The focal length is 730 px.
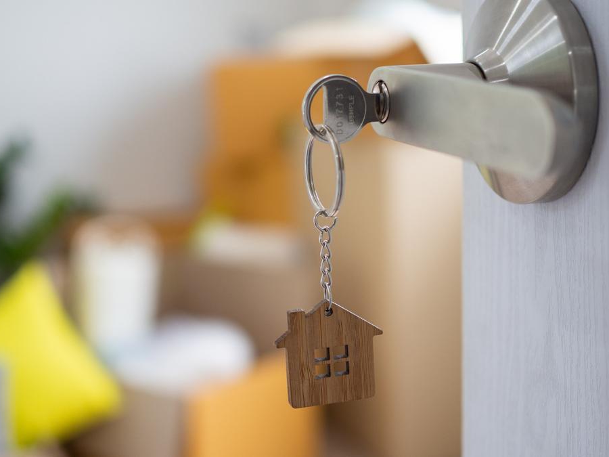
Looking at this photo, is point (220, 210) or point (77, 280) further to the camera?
point (220, 210)

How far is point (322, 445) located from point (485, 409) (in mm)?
2105

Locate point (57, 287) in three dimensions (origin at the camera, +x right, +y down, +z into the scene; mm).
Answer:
(-750, 179, 2176)

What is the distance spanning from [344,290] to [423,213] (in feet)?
1.26

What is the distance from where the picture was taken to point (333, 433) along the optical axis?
2.48 meters

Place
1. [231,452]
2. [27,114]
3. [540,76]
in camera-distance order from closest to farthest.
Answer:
[540,76] < [231,452] < [27,114]

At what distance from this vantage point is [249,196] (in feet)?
10.1

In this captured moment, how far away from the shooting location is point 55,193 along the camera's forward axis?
265 centimetres

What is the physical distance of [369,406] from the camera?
2.33 meters

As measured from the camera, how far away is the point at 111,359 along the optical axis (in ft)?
6.72

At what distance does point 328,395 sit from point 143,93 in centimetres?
301

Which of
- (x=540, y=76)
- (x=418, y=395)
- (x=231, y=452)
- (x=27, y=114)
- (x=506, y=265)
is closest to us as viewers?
(x=540, y=76)

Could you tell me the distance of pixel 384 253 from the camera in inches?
86.0

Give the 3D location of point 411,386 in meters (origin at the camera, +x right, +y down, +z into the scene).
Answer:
(0.33, 0.48, 2.22)

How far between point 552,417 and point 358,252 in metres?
2.03

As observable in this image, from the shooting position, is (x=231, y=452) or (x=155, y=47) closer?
(x=231, y=452)

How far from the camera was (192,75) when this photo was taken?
3.26 meters

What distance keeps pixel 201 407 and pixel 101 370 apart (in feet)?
1.17

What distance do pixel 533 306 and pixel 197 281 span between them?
2.25 m

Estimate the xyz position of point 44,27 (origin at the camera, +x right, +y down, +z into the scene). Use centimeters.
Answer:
(-103, -80, 286)

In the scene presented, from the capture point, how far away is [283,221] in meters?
2.97

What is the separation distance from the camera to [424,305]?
2236mm
